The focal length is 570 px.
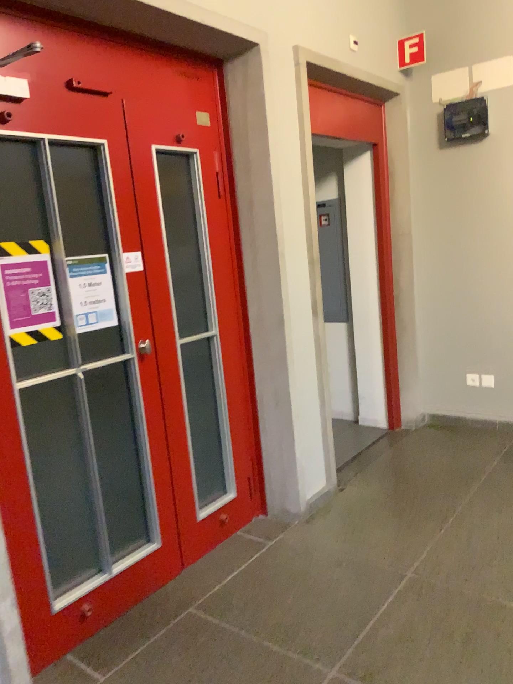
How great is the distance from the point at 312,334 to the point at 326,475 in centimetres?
84

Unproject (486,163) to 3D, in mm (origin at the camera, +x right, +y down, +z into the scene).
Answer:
(1563, -1161, 3826)

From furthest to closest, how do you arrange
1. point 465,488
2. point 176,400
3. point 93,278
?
1. point 465,488
2. point 176,400
3. point 93,278

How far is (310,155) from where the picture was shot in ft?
13.4

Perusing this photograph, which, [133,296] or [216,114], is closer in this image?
[133,296]

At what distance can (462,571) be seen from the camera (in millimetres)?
2465

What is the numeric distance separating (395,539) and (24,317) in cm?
199

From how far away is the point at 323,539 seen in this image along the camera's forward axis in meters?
2.83

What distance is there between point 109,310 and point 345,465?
2.08m

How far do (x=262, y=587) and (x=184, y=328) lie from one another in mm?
1396

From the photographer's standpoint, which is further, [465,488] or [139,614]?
[465,488]

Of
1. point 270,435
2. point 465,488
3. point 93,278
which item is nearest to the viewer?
point 93,278

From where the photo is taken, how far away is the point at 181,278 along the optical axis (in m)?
3.10

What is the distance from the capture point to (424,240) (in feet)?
13.8

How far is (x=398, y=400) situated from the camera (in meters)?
4.36

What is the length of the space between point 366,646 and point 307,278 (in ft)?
5.83

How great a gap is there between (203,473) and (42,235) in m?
1.85

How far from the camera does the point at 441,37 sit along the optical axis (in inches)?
152

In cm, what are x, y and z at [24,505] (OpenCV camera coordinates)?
(-83, 61, 203)

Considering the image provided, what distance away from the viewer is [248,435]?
3004 millimetres

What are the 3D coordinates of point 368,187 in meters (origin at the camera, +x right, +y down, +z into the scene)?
(0.81, -1.06, 4.05)

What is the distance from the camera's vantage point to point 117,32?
2.27 m

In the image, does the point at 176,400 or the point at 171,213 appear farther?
the point at 171,213
